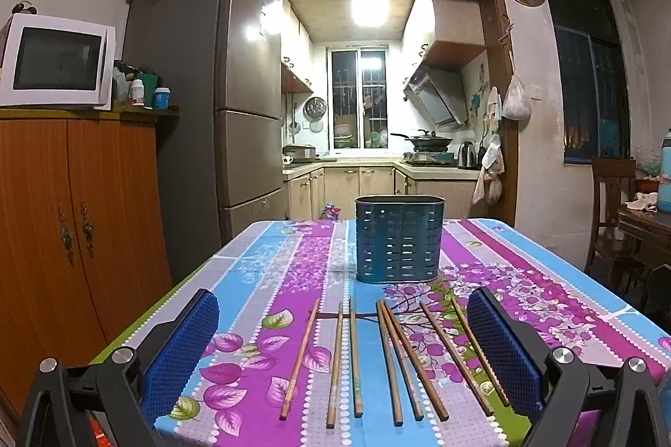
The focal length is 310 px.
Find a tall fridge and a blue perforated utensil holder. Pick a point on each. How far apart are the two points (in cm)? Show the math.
Tall fridge: pixel (192, 28), depth ≈ 96.8 cm
Blue perforated utensil holder: pixel (399, 230), depth ≈ 49.2 cm
Offset in the image plane ≈ 97.5 cm
Depth offset = 96.8 − 49.2 = 47.6 cm
Total distance = √(offset in the image plane² + depth offset²) = √(97.5² + 47.6²) = 108.5 cm
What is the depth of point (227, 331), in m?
0.365
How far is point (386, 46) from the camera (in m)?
3.570
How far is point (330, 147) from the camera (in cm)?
384.9
